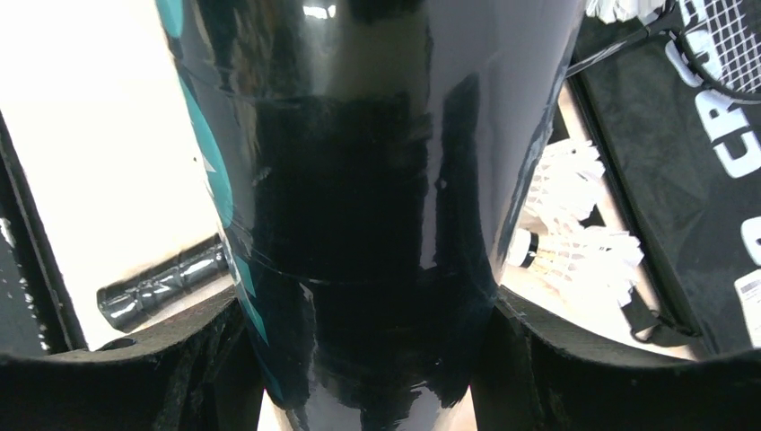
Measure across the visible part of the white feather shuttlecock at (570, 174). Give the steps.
Real size ~ 6.2 cm
Opposite edges: (553, 232), (581, 141)
Size in pixels = sqrt((581 - 553)**2 + (232 - 141)**2) = 95 px
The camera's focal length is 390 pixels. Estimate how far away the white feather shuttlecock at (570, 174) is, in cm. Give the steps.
Distance = focal length * real size / size in pixels = 390 * 6.2 / 95 = 25.5 cm
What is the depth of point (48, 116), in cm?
22.6
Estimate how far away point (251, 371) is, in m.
0.11
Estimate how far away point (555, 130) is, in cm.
29.3
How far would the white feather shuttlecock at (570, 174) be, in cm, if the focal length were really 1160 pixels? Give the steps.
Distance = focal length * real size / size in pixels = 1160 * 6.2 / 95 = 75.7 cm
